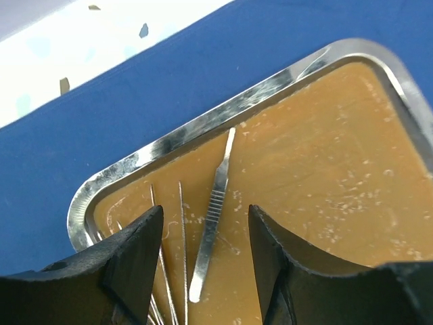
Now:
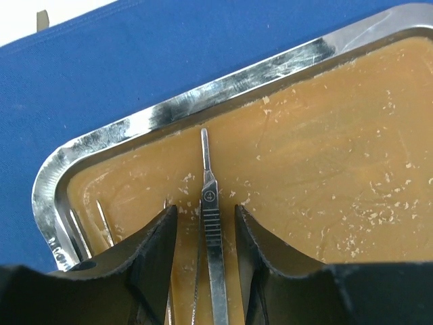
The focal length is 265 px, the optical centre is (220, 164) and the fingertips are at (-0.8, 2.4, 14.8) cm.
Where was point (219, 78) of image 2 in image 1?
[204, 113]
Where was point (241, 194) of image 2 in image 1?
[234, 202]
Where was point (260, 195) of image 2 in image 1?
[249, 201]
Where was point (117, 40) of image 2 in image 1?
[122, 93]
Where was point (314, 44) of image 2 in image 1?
[273, 78]
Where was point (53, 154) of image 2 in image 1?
[81, 187]
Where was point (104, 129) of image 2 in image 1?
[119, 163]
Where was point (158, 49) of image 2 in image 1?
[155, 95]
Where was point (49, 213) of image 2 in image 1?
[81, 235]
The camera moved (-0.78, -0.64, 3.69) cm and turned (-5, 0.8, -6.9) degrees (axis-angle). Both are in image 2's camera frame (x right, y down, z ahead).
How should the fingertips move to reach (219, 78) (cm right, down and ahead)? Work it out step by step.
Same point in image 1: (204, 113)
Lens distortion: small
Without the rotation = (204, 113) rotated by (5, -0.8, 6.9) degrees = (208, 87)
Shift in x = 208 - 219 = -11 px
Pixels from centre = 208 - 220 = -12 px
Depth = (focal length * move right - pixels from centre * move ahead) / shift = (265 * (-0.78) - (-12) * 3.69) / (-11) = (-206.7 - (-44.28)) / (-11) = -162.42 / (-11) = 14.8 cm
Right of the camera = (x - centre x) * depth / focal length = (219 - 220) * 14.8 / 265 = -0.1 cm
Down from the camera = (y - centre y) * depth / focal length = (78 - 164) * 14.8 / 265 = -4.8 cm
From the fingertips = (right, down, depth) - fingertips = (-0.1, -4.8, 14.8) - (-0.8, 2.4, 14.8) = (0.7, -7.2, 0.0) cm
Between the fingers? no
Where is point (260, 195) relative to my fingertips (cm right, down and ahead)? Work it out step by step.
Same point in image 1: (249, 201)
Lens distortion: small
Without the rotation = (249, 201) rotated by (5, -0.8, 6.9) degrees = (242, 181)
Shift in x = 242 - 260 = -18 px
Pixels from centre = 242 - 220 = 22 px
Depth = (focal length * move right - pixels from centre * move ahead) / shift = (265 * (-0.78) - 22 * 3.69) / (-18) = (-206.7 - 81.18) / (-18) = -287.88 / (-18) = 16.0 cm
Right of the camera = (x - centre x) * depth / focal length = (260 - 220) * 16.0 / 265 = 2.4 cm
Down from the camera = (y - centre y) * depth / focal length = (195 - 164) * 16.0 / 265 = 1.9 cm
From the fingertips = (right, down, depth) - fingertips = (2.4, 1.9, 16.0) - (-0.8, 2.4, 14.8) = (3.2, -0.5, 1.2) cm
Between the fingers? maybe
